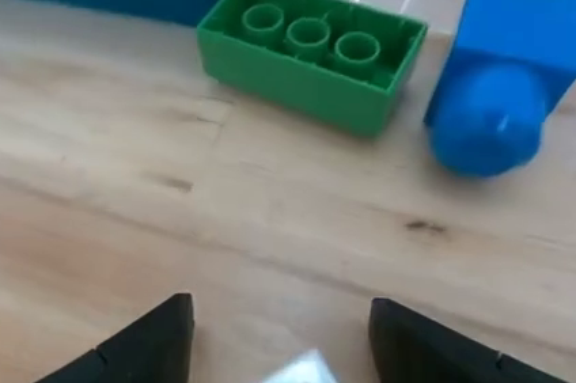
Query: Tell me how far the end effector's fingertips are from the blue brick seen at (506,80). Answer in inches. Roughly is fine. Format: JSON
Result: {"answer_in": 3}
Query: Is the green brick seen at (311,59) on the left or right of the gripper as seen in the photo? Format: JSON
Result: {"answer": "right"}
Query: In the approach direction, what's the distance between the fingertips and the green brick seen at (311,59) in inches? Roughly is fine. Format: JSON
Result: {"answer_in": 2}
